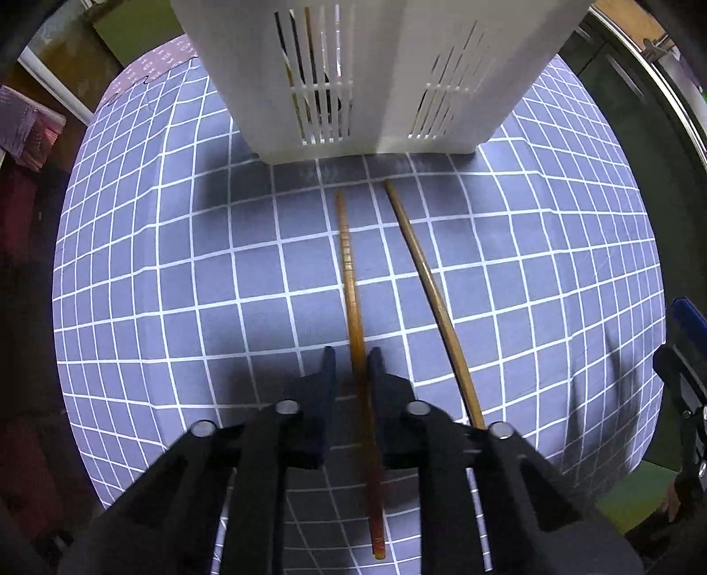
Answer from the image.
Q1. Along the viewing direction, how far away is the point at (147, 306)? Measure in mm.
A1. About 131 mm.

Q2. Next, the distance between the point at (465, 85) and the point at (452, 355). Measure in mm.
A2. The distance is about 127 mm.

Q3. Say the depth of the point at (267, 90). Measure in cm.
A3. The depth is 8.0 cm.

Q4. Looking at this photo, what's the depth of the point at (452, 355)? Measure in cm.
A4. 12.9 cm from the camera.

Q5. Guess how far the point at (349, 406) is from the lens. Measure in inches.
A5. It's 5.0 in away.

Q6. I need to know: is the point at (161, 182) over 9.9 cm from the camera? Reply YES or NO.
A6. YES

